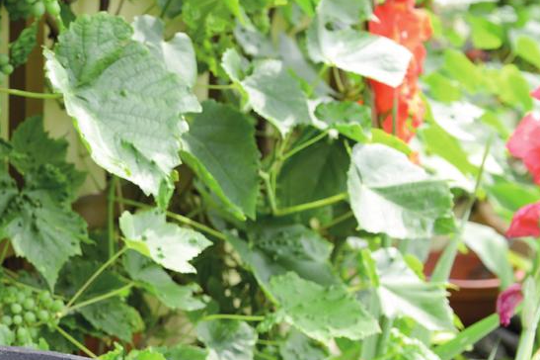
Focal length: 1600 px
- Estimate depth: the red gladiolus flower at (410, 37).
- about 1.70 metres
